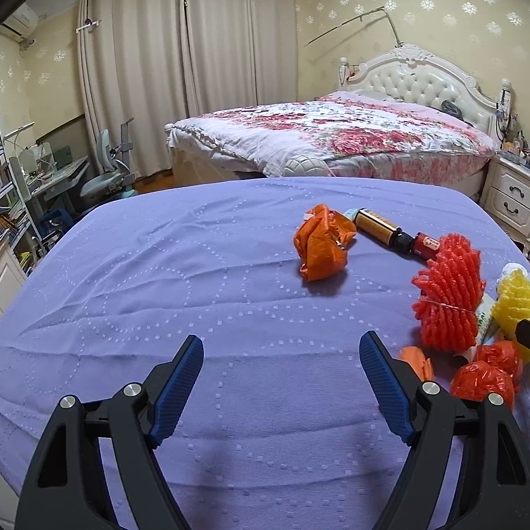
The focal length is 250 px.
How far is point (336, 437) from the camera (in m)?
0.123
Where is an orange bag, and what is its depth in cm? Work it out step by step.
Pixel: (321, 240)
Opposite edges: (296, 232), (347, 259)
Span in pixels = √((347 − 296)² + (259 − 232)²) = 58 px
Physical span ≈ 5.0 cm
Depth = focal length × physical span / span in pixels = 250 × 5.0 / 58 = 21.6 cm
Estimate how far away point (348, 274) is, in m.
0.223
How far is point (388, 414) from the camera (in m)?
0.075
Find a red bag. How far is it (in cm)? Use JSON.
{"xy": [477, 380], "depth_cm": 10.4}
